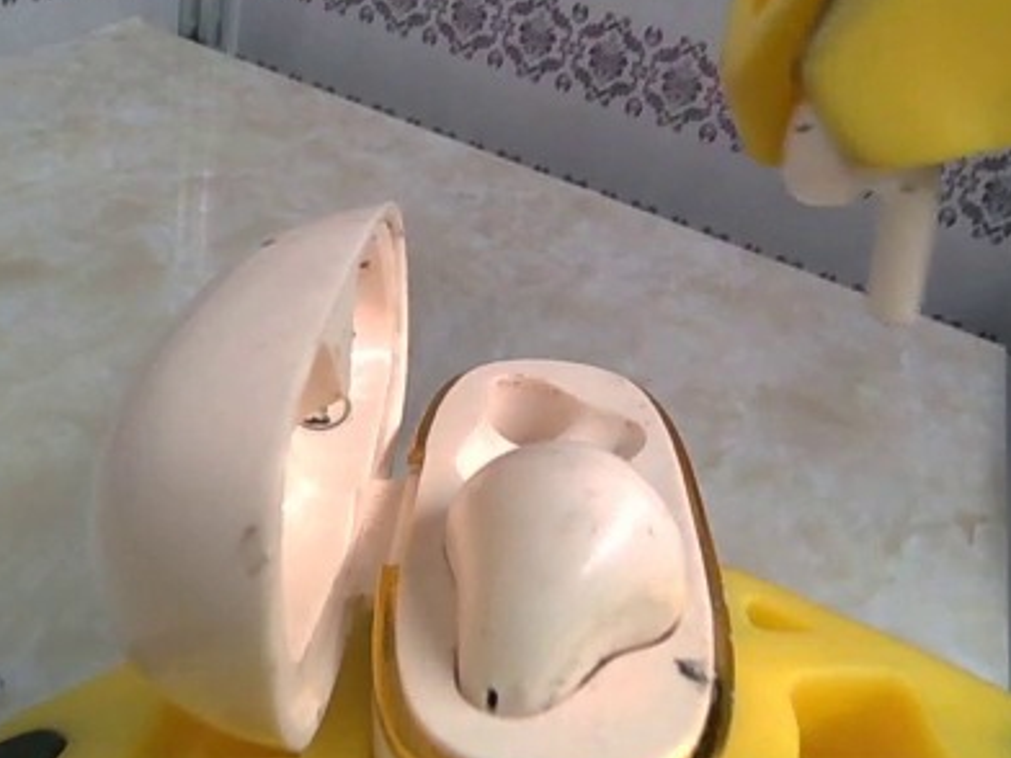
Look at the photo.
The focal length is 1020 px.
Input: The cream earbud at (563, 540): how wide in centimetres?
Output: 1.4cm.
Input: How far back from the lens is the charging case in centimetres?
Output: 5.5cm.
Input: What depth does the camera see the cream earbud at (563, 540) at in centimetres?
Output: 5.9cm.
